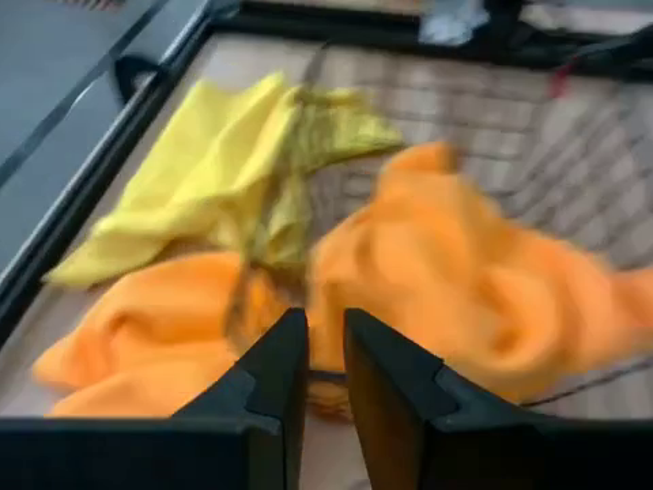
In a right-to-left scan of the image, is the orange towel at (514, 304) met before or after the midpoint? Before.
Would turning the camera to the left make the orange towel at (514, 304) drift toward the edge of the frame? Yes.
